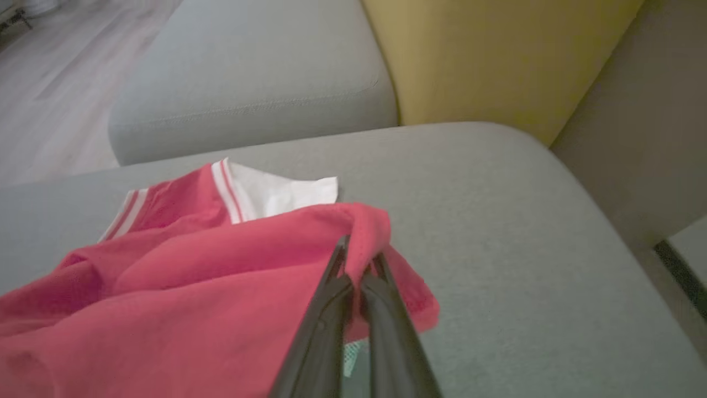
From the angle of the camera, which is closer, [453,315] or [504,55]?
[453,315]

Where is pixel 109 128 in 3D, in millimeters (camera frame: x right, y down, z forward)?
(-462, -175, 496)

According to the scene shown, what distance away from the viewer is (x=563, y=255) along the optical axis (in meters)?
0.245

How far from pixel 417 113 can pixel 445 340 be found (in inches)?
16.03

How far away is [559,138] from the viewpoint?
540 millimetres

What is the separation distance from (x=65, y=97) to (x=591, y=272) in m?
1.987

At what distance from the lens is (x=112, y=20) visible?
5.846 feet

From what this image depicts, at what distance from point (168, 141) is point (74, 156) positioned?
86.0 cm

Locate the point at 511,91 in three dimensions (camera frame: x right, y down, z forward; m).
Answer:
(0.243, -0.201, 0.415)

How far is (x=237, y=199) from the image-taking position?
26.5cm

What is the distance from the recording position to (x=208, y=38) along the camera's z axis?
22.56 inches

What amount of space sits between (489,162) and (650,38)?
30.8 centimetres

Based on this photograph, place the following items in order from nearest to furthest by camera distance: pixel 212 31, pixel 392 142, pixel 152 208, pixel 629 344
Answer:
pixel 629 344
pixel 152 208
pixel 392 142
pixel 212 31

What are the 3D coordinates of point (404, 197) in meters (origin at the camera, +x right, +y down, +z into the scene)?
(0.053, -0.025, 0.288)

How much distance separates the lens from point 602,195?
473 mm

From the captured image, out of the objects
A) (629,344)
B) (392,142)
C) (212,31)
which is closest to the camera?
(629,344)

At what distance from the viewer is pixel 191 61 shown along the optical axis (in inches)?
20.68

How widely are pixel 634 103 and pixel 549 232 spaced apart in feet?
1.071

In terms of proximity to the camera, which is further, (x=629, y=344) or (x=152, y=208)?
(x=152, y=208)

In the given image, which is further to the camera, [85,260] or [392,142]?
[392,142]

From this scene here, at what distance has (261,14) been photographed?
24.60 inches

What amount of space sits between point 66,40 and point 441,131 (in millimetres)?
2628

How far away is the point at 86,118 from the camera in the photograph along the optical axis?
3.639 feet
